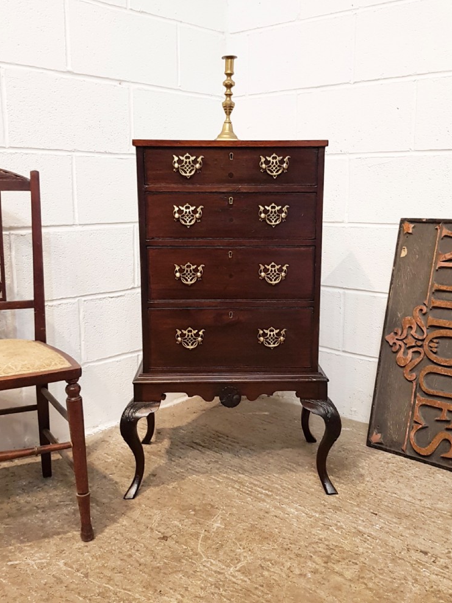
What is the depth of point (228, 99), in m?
1.881
